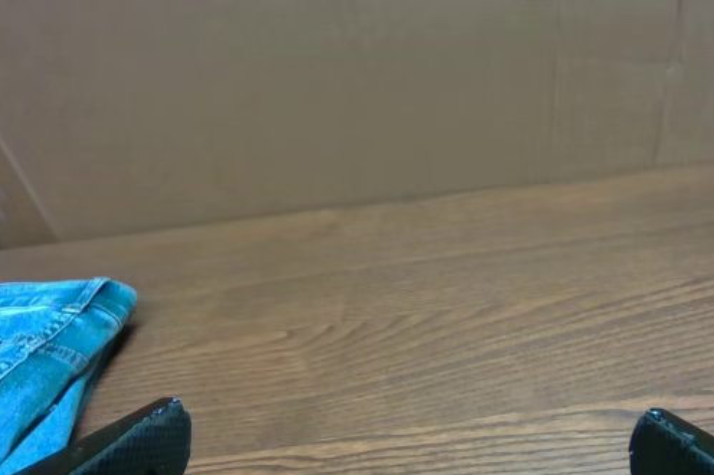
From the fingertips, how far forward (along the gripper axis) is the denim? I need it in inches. 8.4
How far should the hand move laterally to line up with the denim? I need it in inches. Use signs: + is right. -11.1
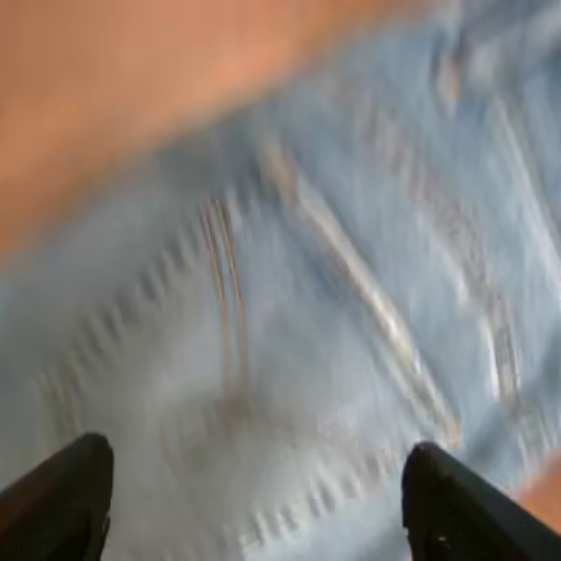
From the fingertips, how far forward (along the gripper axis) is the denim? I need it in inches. 5.9
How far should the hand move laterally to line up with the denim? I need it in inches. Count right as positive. +1.9
